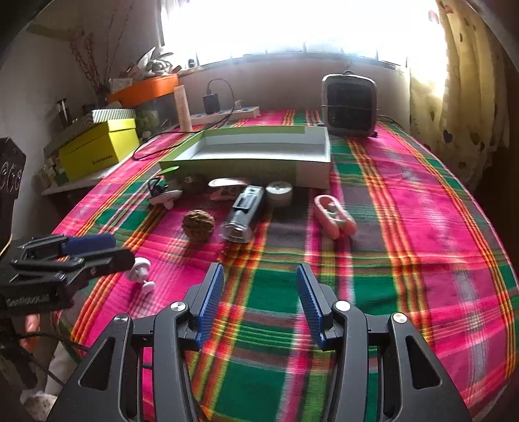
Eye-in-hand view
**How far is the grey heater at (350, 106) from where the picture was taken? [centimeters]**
About 32.1 cm

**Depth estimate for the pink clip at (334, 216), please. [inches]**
About 6.8 in

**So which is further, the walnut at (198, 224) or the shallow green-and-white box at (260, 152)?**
The shallow green-and-white box

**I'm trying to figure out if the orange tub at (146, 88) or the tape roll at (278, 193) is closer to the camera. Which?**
The tape roll

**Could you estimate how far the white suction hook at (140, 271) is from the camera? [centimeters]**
About 14.3 cm

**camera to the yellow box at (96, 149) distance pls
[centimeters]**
About 40.8 cm

